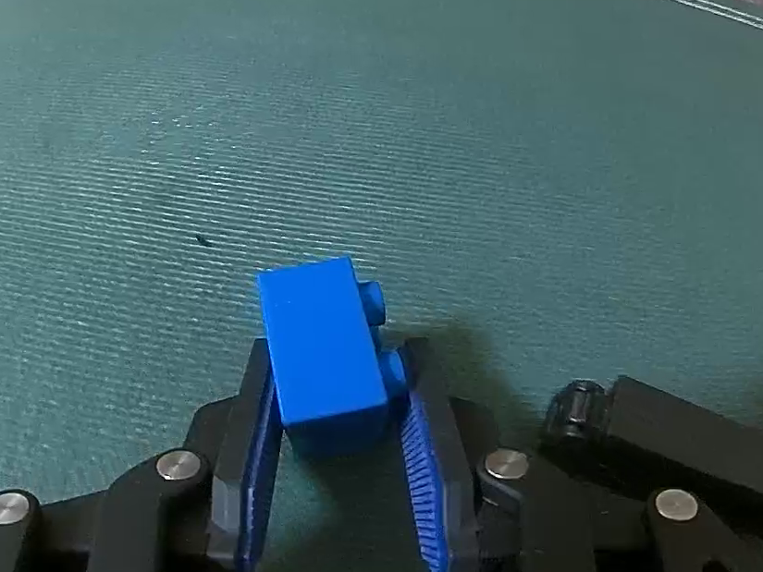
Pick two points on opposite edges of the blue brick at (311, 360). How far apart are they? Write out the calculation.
Real size ≈ 1.9 cm
Opposite edges: (273, 368), (377, 347)
Size in the image = sqrt((377 - 273)^2 + (368 - 347)^2) = 106 px
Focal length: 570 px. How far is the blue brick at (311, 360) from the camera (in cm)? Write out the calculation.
Distance = focal length * real size / size in the image = 570 * 1.9 / 106 = 10.2 cm
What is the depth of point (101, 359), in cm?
13.4
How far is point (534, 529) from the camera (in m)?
0.062
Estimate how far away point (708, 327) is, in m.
0.155
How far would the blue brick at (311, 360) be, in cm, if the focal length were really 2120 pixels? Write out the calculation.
Distance = focal length * real size / size in the image = 2120 * 1.9 / 106 = 38.0 cm
